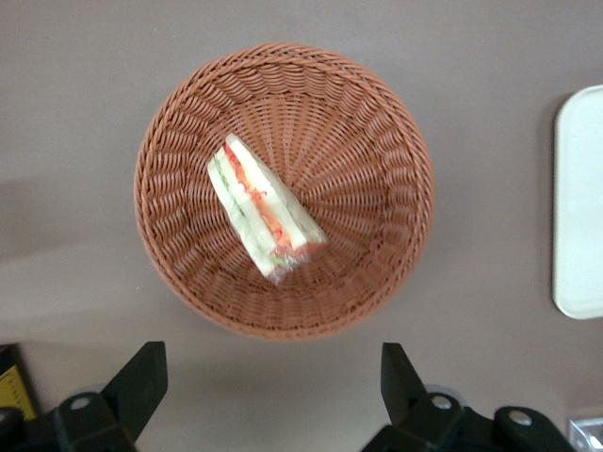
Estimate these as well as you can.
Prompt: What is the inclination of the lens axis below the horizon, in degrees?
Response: 76

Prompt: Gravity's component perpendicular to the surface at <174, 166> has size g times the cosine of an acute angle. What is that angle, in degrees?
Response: 62

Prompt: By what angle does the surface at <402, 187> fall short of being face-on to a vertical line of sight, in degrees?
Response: 64

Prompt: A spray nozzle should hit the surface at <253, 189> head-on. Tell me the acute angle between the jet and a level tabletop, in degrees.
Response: 49

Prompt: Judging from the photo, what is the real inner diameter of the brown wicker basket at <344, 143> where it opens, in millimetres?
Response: 273

